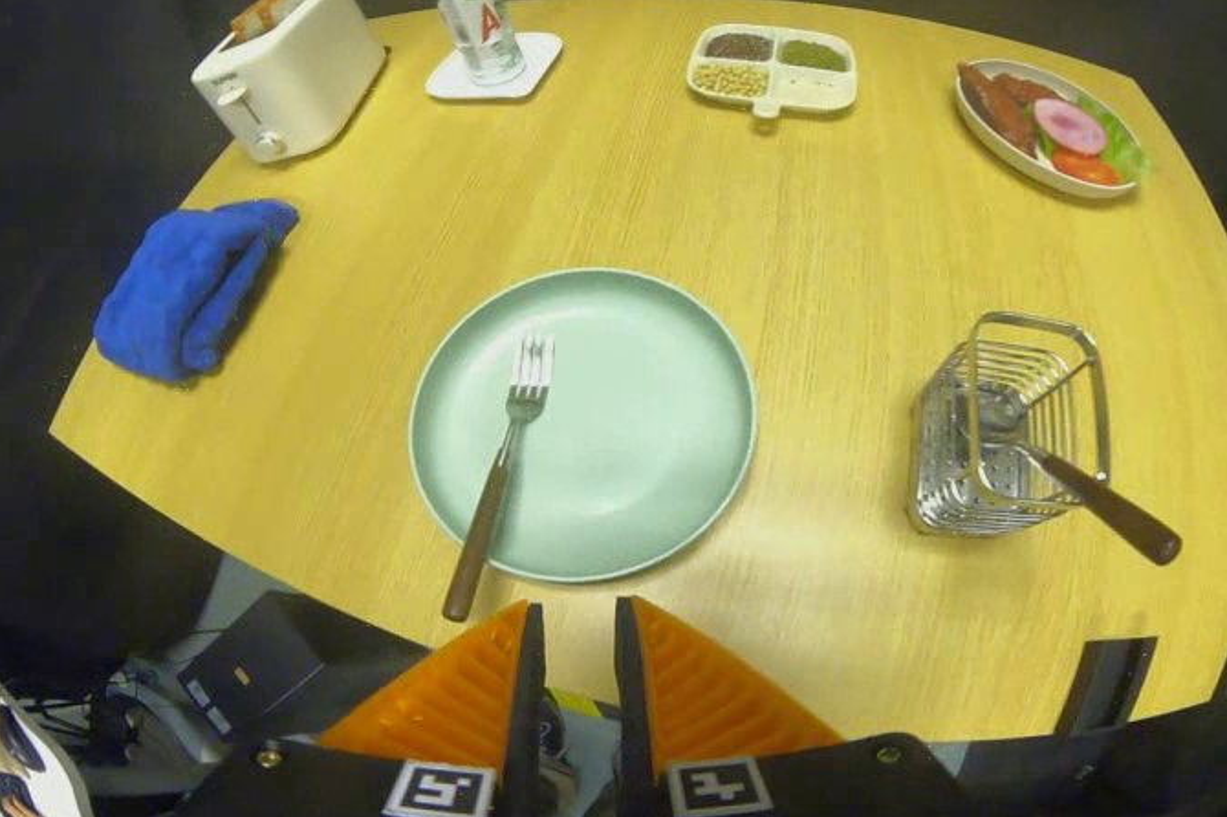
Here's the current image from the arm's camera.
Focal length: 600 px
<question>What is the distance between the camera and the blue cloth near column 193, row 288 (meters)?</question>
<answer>0.421 m from the camera.</answer>
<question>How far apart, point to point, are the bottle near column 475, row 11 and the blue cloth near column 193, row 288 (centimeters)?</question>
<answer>Somewhere around 39.3 cm.</answer>
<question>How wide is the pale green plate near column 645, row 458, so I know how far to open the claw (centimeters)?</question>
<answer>Around 20.7 cm, I'd say.</answer>
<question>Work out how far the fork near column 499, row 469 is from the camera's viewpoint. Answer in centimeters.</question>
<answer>Estimated at 32.9 cm.</answer>
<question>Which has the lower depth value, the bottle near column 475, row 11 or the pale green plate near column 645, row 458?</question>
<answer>The pale green plate is closest.</answer>
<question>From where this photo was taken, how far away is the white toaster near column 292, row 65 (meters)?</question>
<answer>It's about 0.490 m away.</answer>
